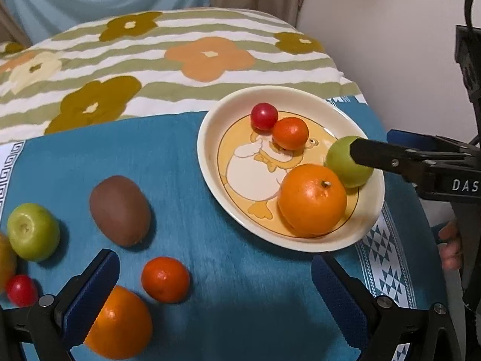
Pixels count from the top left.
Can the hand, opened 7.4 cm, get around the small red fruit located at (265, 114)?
Yes

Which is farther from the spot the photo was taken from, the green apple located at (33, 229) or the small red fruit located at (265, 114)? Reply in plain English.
From the camera's viewpoint, the farther of the green apple located at (33, 229) and the small red fruit located at (265, 114) is the small red fruit.

